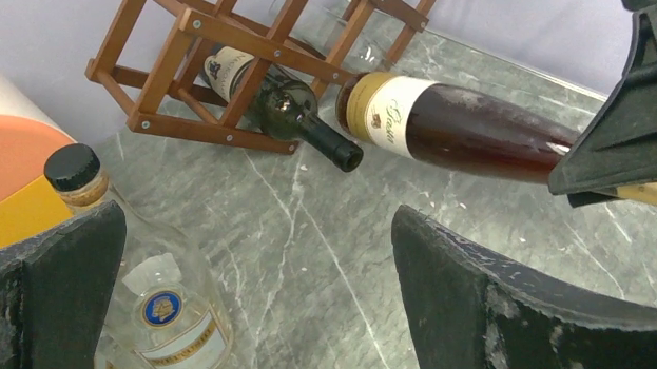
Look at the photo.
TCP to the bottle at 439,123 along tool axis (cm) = 18.2
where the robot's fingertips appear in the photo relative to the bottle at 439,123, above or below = below
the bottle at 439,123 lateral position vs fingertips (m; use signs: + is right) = 0.141
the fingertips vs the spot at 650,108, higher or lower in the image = lower
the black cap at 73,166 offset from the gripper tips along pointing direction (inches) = 2.8
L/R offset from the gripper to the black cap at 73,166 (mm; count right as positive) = -104
